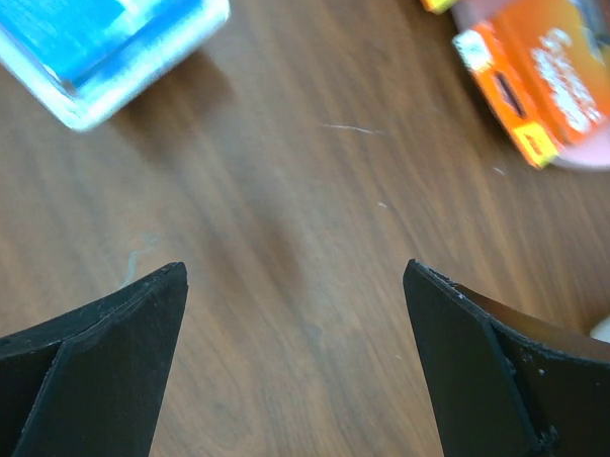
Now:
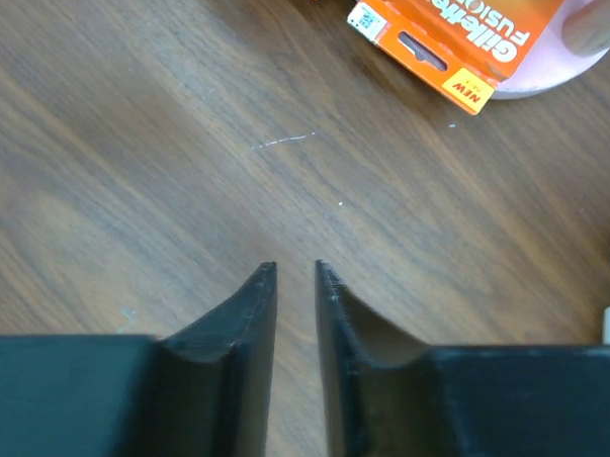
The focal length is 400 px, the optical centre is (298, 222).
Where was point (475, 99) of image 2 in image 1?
[538, 152]
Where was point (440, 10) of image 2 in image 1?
[535, 63]
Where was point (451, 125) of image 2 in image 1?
[497, 169]
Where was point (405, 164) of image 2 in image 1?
[448, 189]
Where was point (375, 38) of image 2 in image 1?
[475, 67]
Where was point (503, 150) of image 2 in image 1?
[533, 207]
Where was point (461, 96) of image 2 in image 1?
[527, 145]
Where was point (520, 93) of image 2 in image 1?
[567, 163]
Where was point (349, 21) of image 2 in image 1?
[454, 43]
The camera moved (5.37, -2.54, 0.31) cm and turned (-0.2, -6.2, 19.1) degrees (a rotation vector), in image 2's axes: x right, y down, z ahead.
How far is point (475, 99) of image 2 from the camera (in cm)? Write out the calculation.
Same point in image 1: (538, 152)
Lens distortion: small
Corrected for the turn = (538, 152) rotated by (0.2, 6.2, -19.1) degrees = (560, 58)
Parallax in x = 560 - 475 = 85 px
Pixels from centre = 560 - 298 = 262 px
Depth = (focal length * move right - pixels from centre * move ahead) / parallax = (400 * 5.37 - 262 * 0.31) / 85 = (2148 - 81.22) / 85 = 2066.78 / 85 = 24.3 cm
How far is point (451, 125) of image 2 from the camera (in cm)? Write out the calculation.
Same point in image 1: (497, 169)
Lens distortion: small
Corrected for the turn = (497, 169) rotated by (0.2, 6.2, -19.1) degrees = (523, 91)
Parallax in x = 523 - 451 = 72 px
Pixels from centre = 523 - 298 = 225 px
Depth = (focal length * move right - pixels from centre * move ahead) / parallax = (400 * 5.37 - 225 * 0.31) / 72 = (2148 - 69.75) / 72 = 2078.25 / 72 = 28.9 cm
